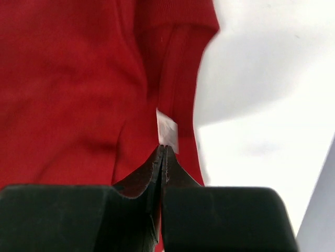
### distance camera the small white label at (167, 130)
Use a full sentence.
Looking through the camera, the small white label at (167, 130) is about 15.2 centimetres away.

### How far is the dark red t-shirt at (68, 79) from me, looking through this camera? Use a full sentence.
Looking through the camera, the dark red t-shirt at (68, 79) is about 12.2 centimetres away.

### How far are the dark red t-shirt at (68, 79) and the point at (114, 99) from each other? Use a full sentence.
The point at (114, 99) lies at a distance from the dark red t-shirt at (68, 79) of about 3.0 centimetres.

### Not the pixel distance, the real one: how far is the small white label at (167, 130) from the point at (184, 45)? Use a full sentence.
As the crow flies, the small white label at (167, 130) to the point at (184, 45) is 5.9 centimetres.

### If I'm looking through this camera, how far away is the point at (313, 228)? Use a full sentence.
The depth at the point at (313, 228) is 30.3 centimetres.

